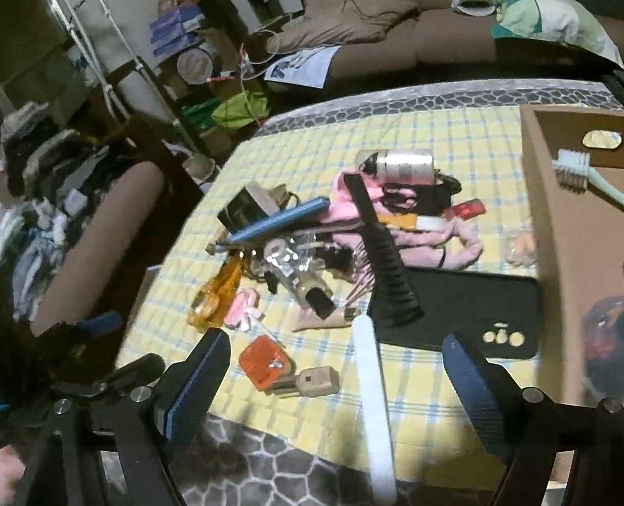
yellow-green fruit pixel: no yellow-green fruit visible
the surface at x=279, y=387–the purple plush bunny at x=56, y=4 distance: no purple plush bunny in view
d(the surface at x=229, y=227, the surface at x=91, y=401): 299mm
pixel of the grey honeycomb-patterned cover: x=292, y=503
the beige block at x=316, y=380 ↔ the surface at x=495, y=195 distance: 285mm
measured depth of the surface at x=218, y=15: 1358mm
